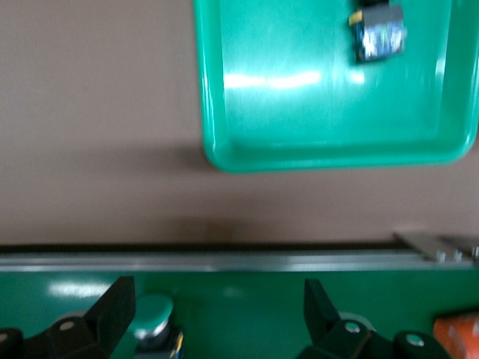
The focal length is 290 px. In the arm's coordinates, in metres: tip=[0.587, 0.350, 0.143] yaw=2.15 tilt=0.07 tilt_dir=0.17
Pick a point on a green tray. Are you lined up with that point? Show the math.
Green tray: at (290, 104)
Spot straight below the gripper: (233, 211)
Error right in the image ≈ 0.056 m
Error up in the image ≈ 0.110 m
Image right, in the arm's axes = (cos(yaw), sin(yaw)) = (cos(2.15), sin(2.15)) = (-0.547, 0.837)
Image up, in the arm's axes = (-sin(yaw), cos(yaw)) = (-0.837, -0.547)
Move = error right * image right + error up * image up = 0.056 * (-0.547, 0.837) + 0.110 * (-0.837, -0.547) = (-0.123, -0.013) m
New position = tip + move = (0.587, 0.350) + (-0.123, -0.013) = (0.464, 0.337) m
Distance to move = sqrt((-0.123)^2 + (-0.013)^2) = 0.124 m
Lined up (within 0.02 m)? 0.124 >= 0.02, so no
